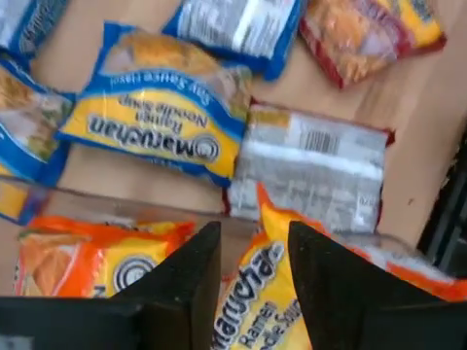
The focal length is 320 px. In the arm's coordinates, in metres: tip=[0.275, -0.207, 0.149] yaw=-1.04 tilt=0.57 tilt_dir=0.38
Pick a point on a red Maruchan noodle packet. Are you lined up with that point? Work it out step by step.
Red Maruchan noodle packet: at (84, 259)
Going straight down, the gripper lands at: (219, 242)
Error right in the picture ≈ -0.084 m
Error up in the picture ≈ -0.011 m
Picture right, in the arm's axes = (cos(yaw), sin(yaw)) = (cos(-1.04), sin(-1.04)) = (0.506, -0.862)
Picture up, in the arm's axes = (-sin(yaw), cos(yaw)) = (0.862, 0.506)
Move = error right · picture right + error up · picture up = -0.084 · (0.506, -0.862) + (-0.011) · (0.862, 0.506) = (-0.052, 0.067) m
Goal = tip + move = (0.275, -0.207) + (-0.052, 0.067) = (0.223, -0.140) m
Distance to move = √((-0.052)² + 0.067²) = 0.085 m
Lined up (within 0.02 m)? 0.085 ≥ 0.02, so no
